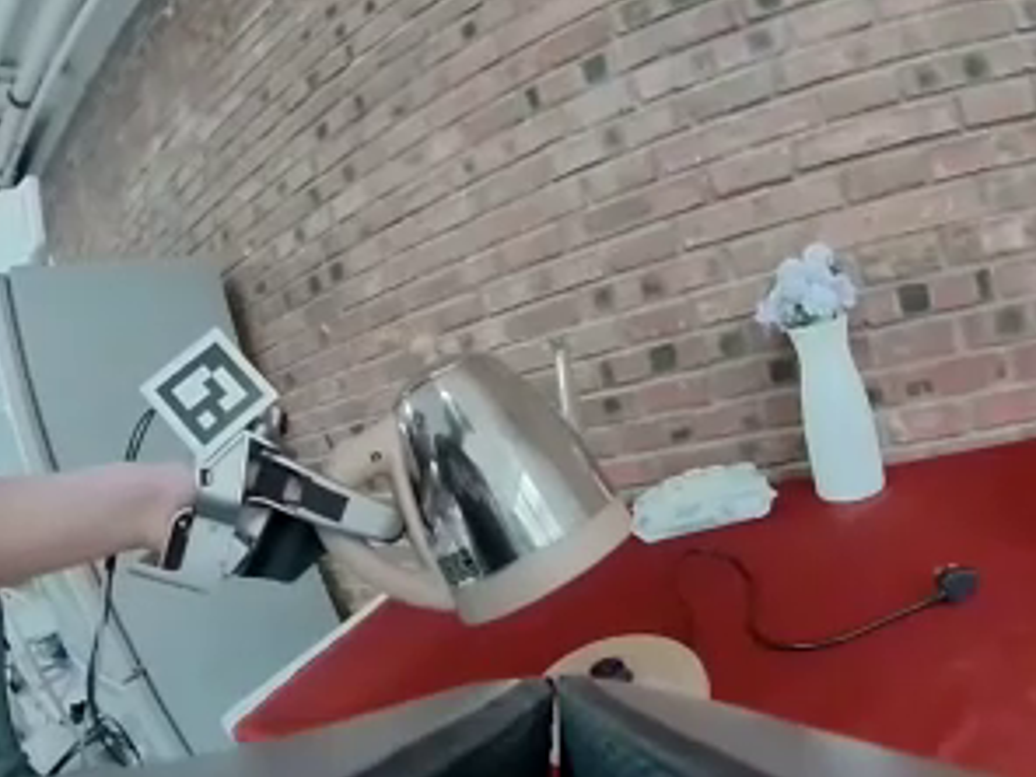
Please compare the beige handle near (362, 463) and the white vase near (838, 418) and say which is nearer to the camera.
The beige handle is closer to the camera.

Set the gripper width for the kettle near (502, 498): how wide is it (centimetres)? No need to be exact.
Probably around 19 centimetres.

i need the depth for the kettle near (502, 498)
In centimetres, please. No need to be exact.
It's 35 centimetres away.

